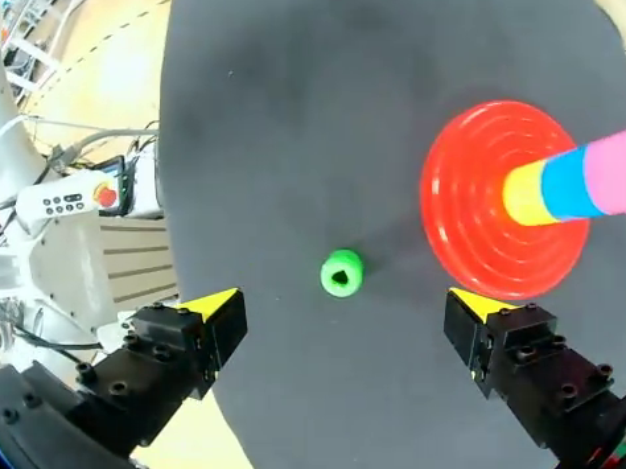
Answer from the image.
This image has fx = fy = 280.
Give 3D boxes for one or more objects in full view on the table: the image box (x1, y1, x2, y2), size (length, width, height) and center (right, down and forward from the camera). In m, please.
1. green ring: [321, 248, 363, 297]; [0.027, 0.023, 0.054]; [0.022, 0.023, 0.189] m

